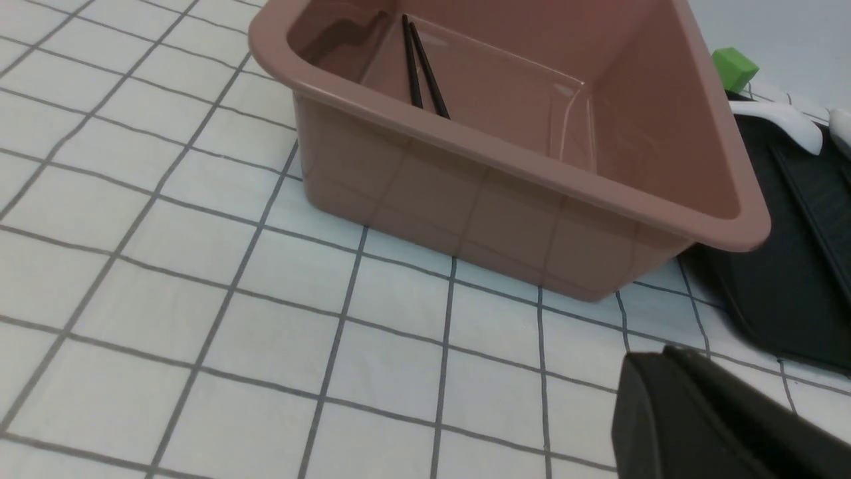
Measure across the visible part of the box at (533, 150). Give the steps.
True span ≈ 21.0 cm
Endpoints: (299, 150), (746, 150)
Apparent span = 746 - 299 = 447 px
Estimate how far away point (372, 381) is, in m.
0.243
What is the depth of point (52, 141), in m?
0.275
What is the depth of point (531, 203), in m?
0.248
